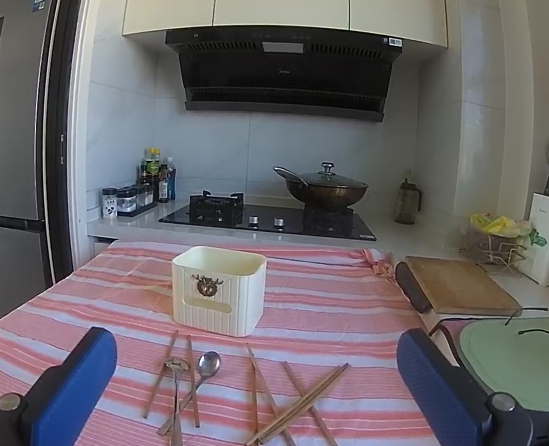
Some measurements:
Find the distance between the cream utensil holder at (218,290) and the camera. (Unit: cm)
58.1 centimeters
Taking depth into account, what's the distance between the wooden cutting board at (461,284) and the wok at (326,186) in cm?
58.2 centimeters
Depth to the pink striped tablecloth at (317,322), please. (Unit: cm)
66.8 centimeters
If you measured straight from the cream utensil holder at (218,290) to the pink striped tablecloth at (317,322) with a ruler, what would you get in cm?
22.0 centimeters
